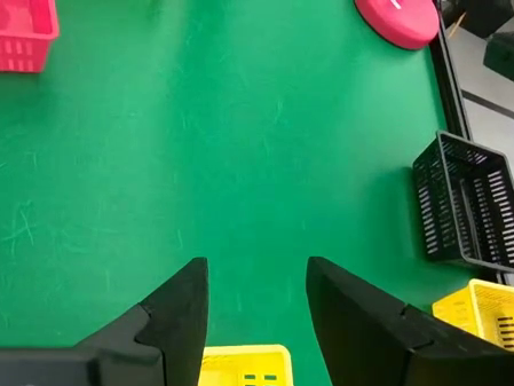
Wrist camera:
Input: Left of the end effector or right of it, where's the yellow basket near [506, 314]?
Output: right
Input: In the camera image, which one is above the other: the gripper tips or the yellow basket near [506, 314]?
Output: the gripper tips
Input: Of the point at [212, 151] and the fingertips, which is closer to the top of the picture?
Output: the point at [212, 151]
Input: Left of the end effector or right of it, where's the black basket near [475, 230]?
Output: right
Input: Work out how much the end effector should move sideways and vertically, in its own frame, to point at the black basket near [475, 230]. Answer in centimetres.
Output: right 29; down 13
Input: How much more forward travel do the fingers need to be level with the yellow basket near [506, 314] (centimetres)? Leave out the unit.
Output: 24
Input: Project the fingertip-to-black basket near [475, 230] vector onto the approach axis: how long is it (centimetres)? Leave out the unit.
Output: 31
